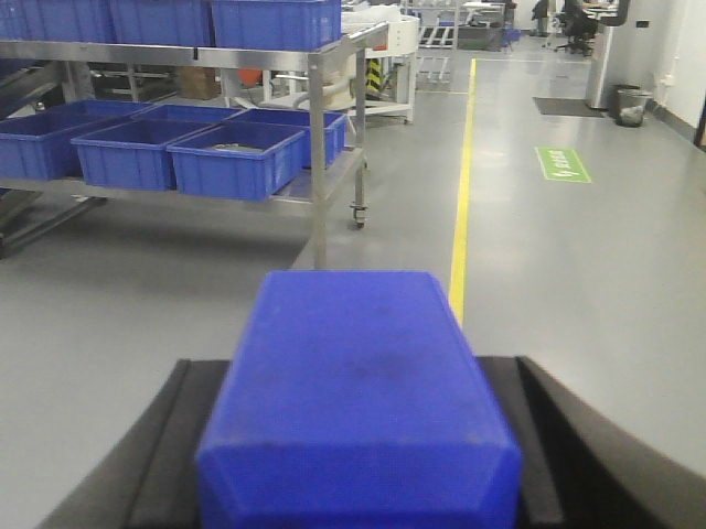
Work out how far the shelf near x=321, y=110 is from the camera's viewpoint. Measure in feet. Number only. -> 5.6
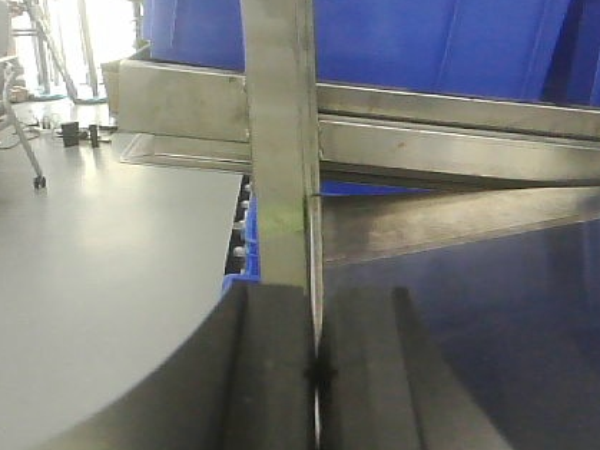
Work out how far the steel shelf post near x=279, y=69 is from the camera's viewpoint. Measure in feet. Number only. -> 2.0
